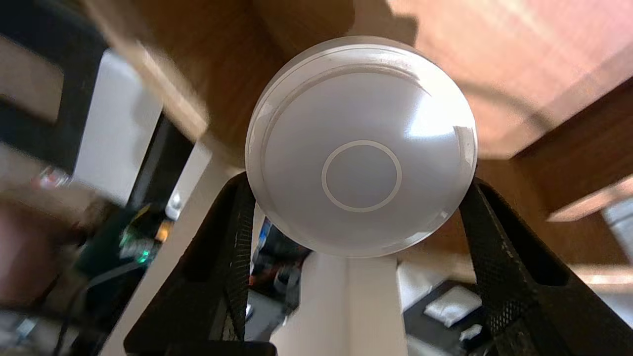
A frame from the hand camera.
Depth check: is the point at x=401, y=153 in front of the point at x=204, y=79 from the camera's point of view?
Yes

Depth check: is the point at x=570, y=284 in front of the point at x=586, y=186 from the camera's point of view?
Yes

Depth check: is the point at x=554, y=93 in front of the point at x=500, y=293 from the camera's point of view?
No

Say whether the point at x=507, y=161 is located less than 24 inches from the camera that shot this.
Yes

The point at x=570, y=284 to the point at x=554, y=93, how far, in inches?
Approximately 7.8 inches.

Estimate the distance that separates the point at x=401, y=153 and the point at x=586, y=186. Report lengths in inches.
It comes to 6.9 inches.

